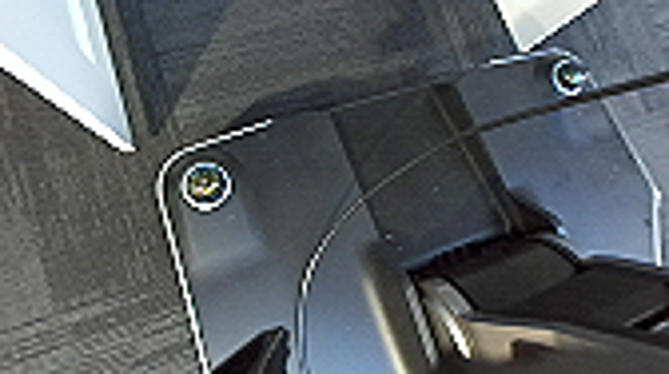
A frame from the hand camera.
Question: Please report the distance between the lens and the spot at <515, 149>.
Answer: 49.3 cm.

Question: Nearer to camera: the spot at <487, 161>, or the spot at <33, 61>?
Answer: The spot at <33, 61>.

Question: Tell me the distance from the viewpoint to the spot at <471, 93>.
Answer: 50.5 cm.

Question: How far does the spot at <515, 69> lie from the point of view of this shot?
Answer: 52.8 cm.

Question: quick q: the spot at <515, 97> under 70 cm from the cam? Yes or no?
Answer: Yes.

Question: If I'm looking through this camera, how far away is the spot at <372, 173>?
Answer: 48.3 cm.

